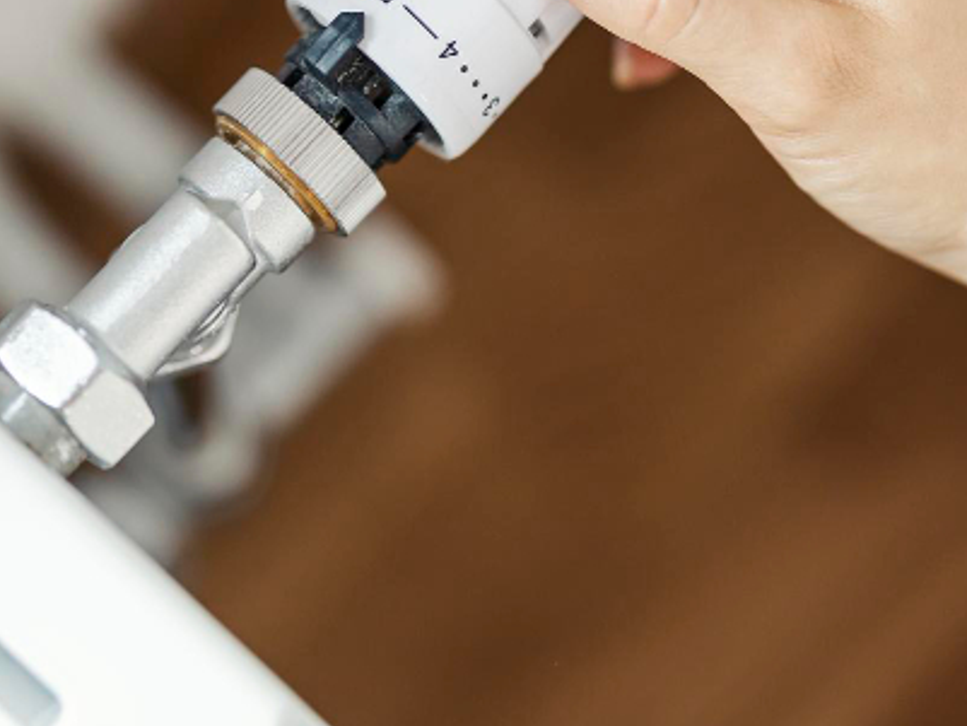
Quick check: how far is the thermostatic radiator valve at <324, 119> from the chrome hex nut at <71, 379>? In meters, please. No need to be exact. Just the number.
Answer: 0.08
